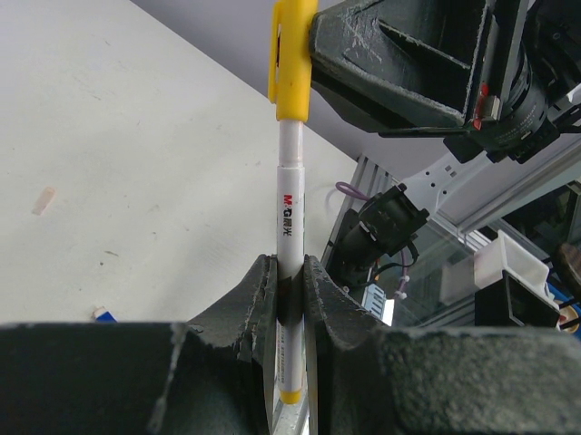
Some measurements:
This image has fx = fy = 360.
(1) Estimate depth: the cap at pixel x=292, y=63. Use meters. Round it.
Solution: 0.12 m
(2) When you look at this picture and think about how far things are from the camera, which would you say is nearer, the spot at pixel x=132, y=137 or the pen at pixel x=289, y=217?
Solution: the pen at pixel x=289, y=217
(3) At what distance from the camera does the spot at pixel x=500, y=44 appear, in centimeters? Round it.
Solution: 16 cm
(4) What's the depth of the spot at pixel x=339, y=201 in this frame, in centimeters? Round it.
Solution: 66 cm
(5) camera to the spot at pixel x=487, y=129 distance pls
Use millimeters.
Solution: 224 mm
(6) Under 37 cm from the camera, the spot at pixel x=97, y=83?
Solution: no
